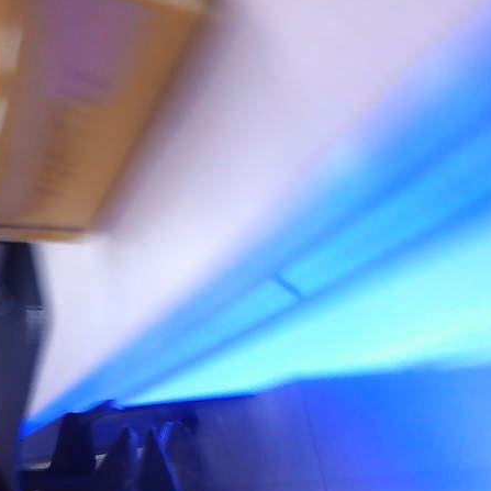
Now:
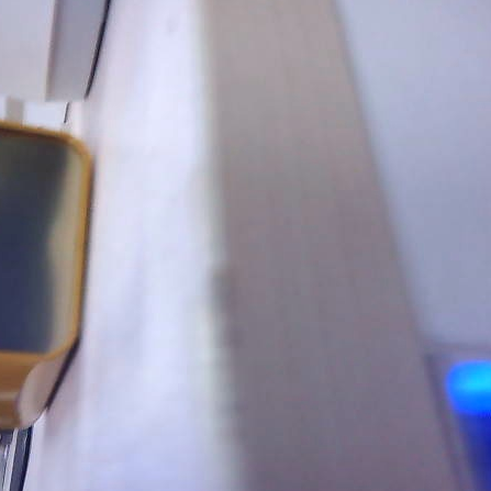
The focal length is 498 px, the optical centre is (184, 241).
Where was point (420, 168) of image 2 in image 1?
out of view
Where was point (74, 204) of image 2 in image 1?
out of view
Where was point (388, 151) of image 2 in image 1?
out of view
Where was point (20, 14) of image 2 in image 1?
out of view
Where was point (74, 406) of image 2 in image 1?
[243, 79]
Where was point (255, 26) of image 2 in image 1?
out of view
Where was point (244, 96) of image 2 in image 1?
out of view
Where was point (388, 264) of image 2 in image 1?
out of view
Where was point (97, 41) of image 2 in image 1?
out of view
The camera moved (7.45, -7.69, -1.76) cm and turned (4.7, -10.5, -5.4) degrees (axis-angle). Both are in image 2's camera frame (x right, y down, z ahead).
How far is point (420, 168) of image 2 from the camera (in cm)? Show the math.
Match in image 1: out of view, so can't triangulate
Estimated depth ≈ 6.8 cm
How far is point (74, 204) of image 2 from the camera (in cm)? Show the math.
Match in image 1: out of view, so can't triangulate
Estimated depth ≈ 17.1 cm
